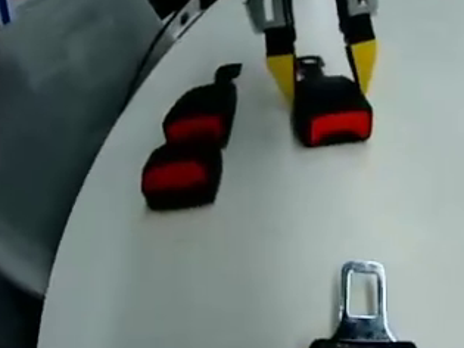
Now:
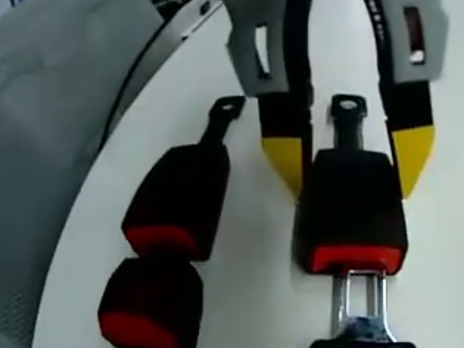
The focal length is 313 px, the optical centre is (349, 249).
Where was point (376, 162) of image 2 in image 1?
[342, 81]
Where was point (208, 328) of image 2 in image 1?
[228, 185]
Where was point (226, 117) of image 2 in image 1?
[229, 75]
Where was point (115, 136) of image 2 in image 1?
[136, 97]
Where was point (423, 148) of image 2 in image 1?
[370, 56]
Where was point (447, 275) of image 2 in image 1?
[403, 145]
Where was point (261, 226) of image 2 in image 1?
[265, 127]
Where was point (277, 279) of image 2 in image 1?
[279, 152]
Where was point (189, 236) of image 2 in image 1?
[217, 121]
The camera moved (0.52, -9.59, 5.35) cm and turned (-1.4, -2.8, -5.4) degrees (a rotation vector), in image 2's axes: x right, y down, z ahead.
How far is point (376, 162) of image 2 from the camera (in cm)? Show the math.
Match in image 1: (342, 81)
Lens distortion: too large to triangulate
Estimated depth: about 17.3 cm
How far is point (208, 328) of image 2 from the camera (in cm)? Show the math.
Match in image 1: (228, 185)
Lens distortion: too large to triangulate
Estimated depth: about 14.7 cm
